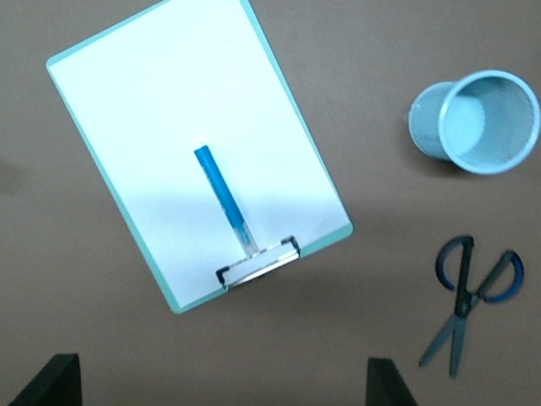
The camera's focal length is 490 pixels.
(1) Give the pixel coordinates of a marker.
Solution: (222,197)
